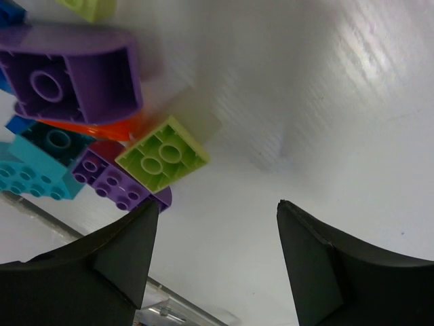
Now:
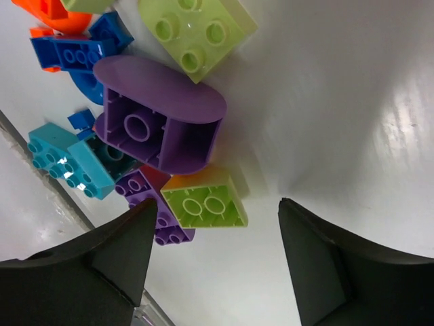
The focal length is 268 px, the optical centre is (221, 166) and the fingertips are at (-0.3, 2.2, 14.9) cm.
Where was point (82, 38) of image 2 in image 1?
out of view
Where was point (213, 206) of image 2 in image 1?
[169, 155]
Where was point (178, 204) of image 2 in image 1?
[139, 169]
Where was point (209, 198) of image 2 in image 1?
[161, 148]
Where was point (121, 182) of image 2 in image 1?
[78, 169]
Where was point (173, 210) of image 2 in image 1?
[137, 177]
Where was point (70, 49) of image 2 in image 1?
out of view
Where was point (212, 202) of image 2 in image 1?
[166, 151]
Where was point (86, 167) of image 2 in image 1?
[39, 167]
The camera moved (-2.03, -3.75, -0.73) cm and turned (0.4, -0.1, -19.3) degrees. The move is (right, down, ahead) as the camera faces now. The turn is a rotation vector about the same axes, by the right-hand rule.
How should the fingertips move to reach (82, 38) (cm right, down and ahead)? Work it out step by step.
In image 1: out of view, so can't triangulate
Depth ≈ 13.5 cm
Right of the camera = (x - centre x) × depth / focal length = (82 - 221) × 13.5 / 268 = -7.0 cm
Down from the camera = (y - centre y) × depth / focal length = (38 - 166) × 13.5 / 268 = -6.4 cm
Offset = (right, down, depth) - fingertips = (-7.0, -6.4, 13.5) - (-0.3, 2.2, 14.9) = (-6.7, -8.6, -1.4) cm
Between the fingers? no
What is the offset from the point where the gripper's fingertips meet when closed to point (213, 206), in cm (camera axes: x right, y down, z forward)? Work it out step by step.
In image 1: (169, 155)
Lens distortion: small
Corrected for the turn = (169, 155) rotated by (-0.4, 0.1, 19.3) degrees = (176, 140)
Parallax in y = 140 - 206 = -66 px
Pixels from centre = 140 - 166 = -26 px
Depth = (focal length × move down - pixels from centre × move ahead) / parallax = (268 × (-3.75) - (-26) × (-0.73)) / (-66) = (-1005 - 18.98) / (-66) = -1023.98 / (-66) = 15.5 cm
Right of the camera = (x - centre x) × depth / focal length = (213 - 221) × 15.5 / 268 = -0.5 cm
Down from the camera = (y - centre y) × depth / focal length = (206 - 166) × 15.5 / 268 = 2.3 cm
Offset = (right, down, depth) - fingertips = (-0.5, 2.3, 15.5) - (-0.3, 2.2, 14.9) = (-0.2, 0.1, 0.6) cm
Between the fingers? yes
